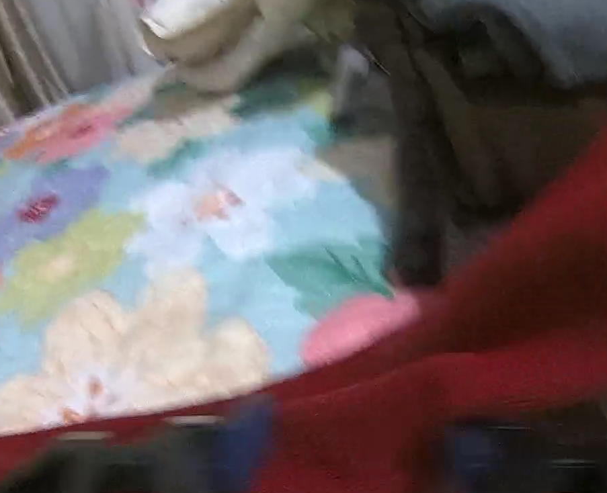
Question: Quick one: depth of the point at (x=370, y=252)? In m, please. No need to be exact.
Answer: 0.24 meters

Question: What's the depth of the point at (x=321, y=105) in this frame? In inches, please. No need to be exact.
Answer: 16 inches

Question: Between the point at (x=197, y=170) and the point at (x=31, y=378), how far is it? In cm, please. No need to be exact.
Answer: 20 centimeters

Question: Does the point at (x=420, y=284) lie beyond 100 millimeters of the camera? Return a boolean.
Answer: true

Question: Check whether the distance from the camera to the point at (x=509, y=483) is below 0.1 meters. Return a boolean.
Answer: true

